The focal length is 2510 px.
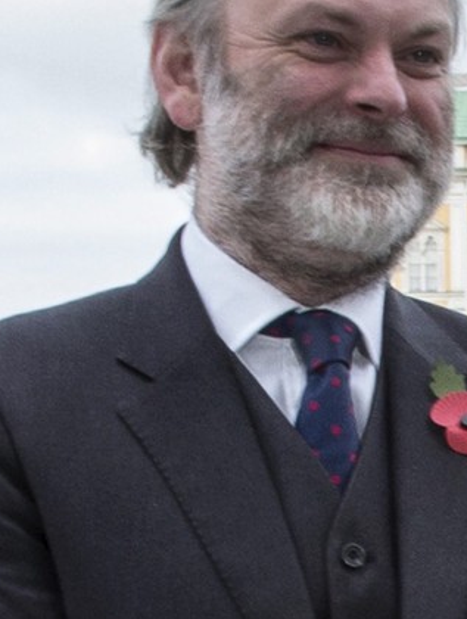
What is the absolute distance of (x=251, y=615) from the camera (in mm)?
3536

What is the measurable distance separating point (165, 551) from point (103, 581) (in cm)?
10

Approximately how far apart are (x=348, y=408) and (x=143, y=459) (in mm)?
307

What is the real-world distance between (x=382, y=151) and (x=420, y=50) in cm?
17

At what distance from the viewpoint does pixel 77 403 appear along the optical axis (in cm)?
368

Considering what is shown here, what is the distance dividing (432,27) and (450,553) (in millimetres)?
772

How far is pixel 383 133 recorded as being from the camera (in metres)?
3.64

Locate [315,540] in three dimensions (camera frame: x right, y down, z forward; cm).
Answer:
(12, 33, 360)

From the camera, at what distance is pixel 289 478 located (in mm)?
3627

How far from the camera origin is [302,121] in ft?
12.0

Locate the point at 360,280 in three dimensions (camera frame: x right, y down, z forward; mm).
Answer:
(188, -43, 3728)

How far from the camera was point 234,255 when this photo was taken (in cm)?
378

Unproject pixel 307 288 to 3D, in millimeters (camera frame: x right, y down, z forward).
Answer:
(109, -32, 3723)

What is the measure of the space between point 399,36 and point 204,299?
19.9 inches

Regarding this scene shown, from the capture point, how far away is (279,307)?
12.2 ft

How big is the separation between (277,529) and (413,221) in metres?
0.50

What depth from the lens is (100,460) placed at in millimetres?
3630

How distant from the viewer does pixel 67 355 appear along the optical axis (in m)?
3.73
